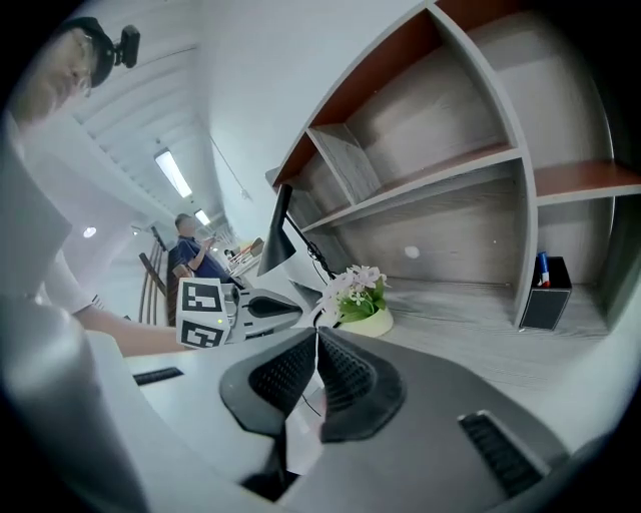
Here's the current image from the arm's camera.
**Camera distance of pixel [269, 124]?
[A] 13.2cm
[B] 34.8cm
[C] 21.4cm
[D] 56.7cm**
[D] 56.7cm

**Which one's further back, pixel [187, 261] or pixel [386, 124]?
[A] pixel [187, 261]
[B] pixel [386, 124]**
[A] pixel [187, 261]

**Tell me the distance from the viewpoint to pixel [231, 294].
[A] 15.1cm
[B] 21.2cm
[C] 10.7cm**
[B] 21.2cm

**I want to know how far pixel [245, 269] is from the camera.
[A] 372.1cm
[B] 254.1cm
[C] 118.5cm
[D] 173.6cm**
[C] 118.5cm

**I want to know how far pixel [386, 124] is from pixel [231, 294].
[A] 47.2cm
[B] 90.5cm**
[A] 47.2cm

